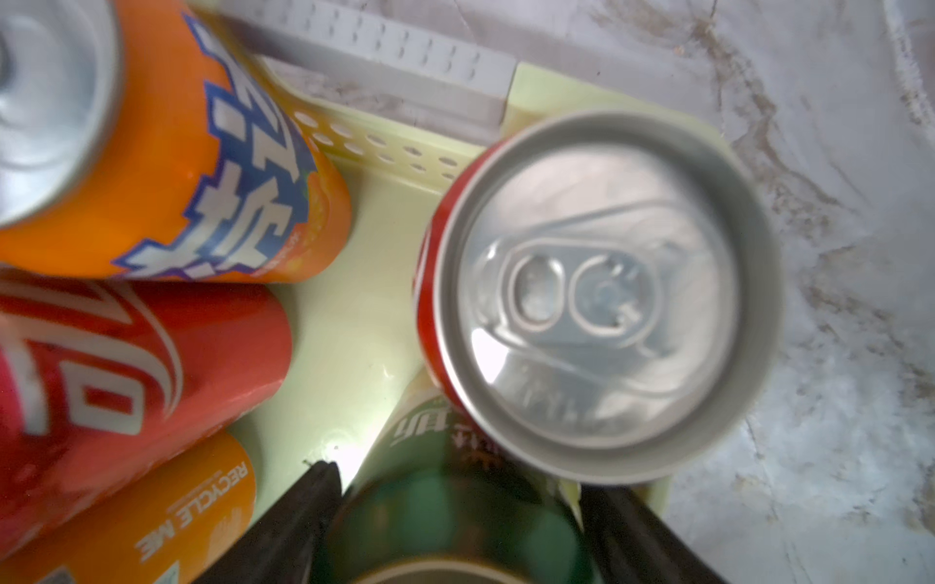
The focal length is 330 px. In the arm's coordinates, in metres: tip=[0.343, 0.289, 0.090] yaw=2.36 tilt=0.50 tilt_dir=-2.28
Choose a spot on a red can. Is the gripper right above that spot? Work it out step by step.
Red can: at (597, 293)
Going straight down, the gripper lands at: (468, 402)
Offset right in the image ≈ 0.022 m
Offset up in the image ≈ 0.049 m
Image right, in the arm's axes = (cos(yaw), sin(yaw)) = (cos(2.36), sin(2.36)) = (-0.710, 0.704)
Image up, in the arm's axes = (-sin(yaw), cos(yaw)) = (-0.704, -0.710)
Move = offset right × image right + offset up × image up = 0.022 × (-0.710, 0.704) + 0.049 × (-0.704, -0.710) = (-0.050, -0.019) m
Goal = tip + move = (0.343, 0.289) + (-0.050, -0.019) = (0.293, 0.270) m
Length of the move = √((-0.050)² + (-0.019)²) = 0.053 m
Lined up (within 0.02 m)? 0.053 ≥ 0.02, so no
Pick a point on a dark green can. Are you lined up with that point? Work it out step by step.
Dark green can: at (455, 525)
Going straight down, the gripper lands at: (468, 402)
Offset right in the image ≈ 0.000 m
Offset up in the image ≈ 0.011 m, after correcting for the viewing angle (in raw pixels, the point is below the landing spot)
Image right, in the arm's axes = (cos(yaw), sin(yaw)) = (cos(2.36), sin(2.36)) = (-0.710, 0.704)
Image up, in the arm's axes = (-sin(yaw), cos(yaw)) = (-0.704, -0.710)
Move = offset right × image right + offset up × image up = 0.000 × (-0.710, 0.704) + 0.011 × (-0.704, -0.710) = (-0.008, -0.008) m
Goal = tip + move = (0.343, 0.289) + (-0.008, -0.008) = (0.335, 0.281) m
Length of the move = √((-0.008)² + (-0.008)²) = 0.011 m
Lined up (within 0.02 m)? 0.011 < 0.02, so yes
